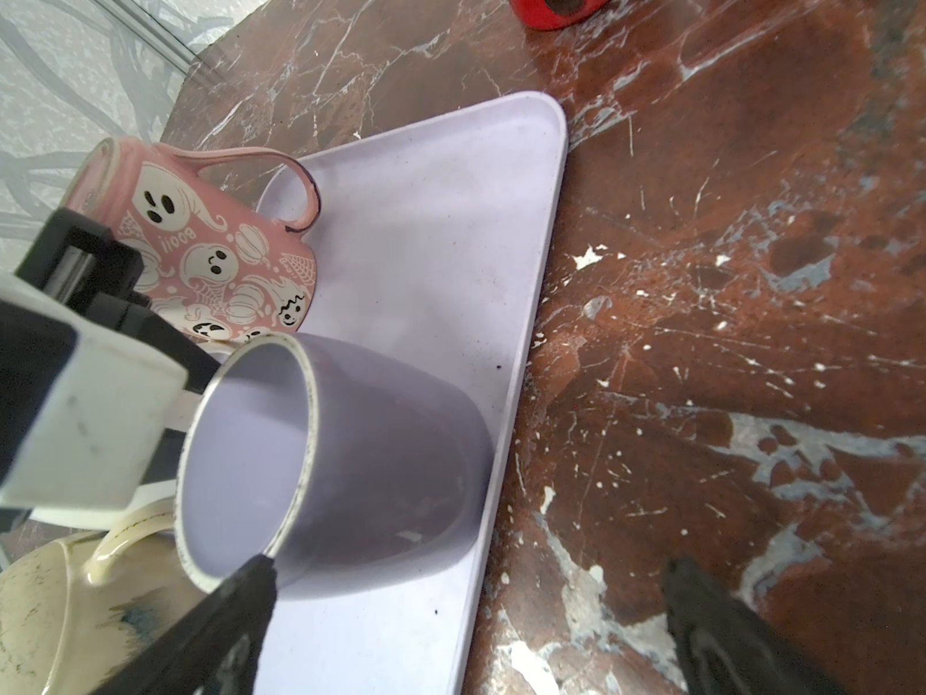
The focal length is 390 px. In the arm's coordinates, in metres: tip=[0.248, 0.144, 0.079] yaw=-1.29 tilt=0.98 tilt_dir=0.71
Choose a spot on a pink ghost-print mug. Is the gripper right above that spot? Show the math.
Pink ghost-print mug: pixel (212, 252)
Where the gripper would land: (556, 552)
Offset right in the picture ≈ -0.161 m
Offset up in the picture ≈ 0.143 m
Picture right, in the arm's axes = (cos(yaw), sin(yaw)) = (cos(-1.29), sin(-1.29)) = (0.277, -0.961)
Picture up, in the arm's axes = (-sin(yaw), cos(yaw)) = (0.961, 0.277)
Move = offset right × picture right + offset up × picture up = -0.161 × (0.277, -0.961) + 0.143 × (0.961, 0.277) = (0.093, 0.194) m
Target = tip + move = (0.248, 0.144) + (0.093, 0.194) = (0.341, 0.338) m
Length of the move = √(0.093² + 0.194²) = 0.215 m
Lined up (within 0.02 m)? 0.215 ≥ 0.02, so no
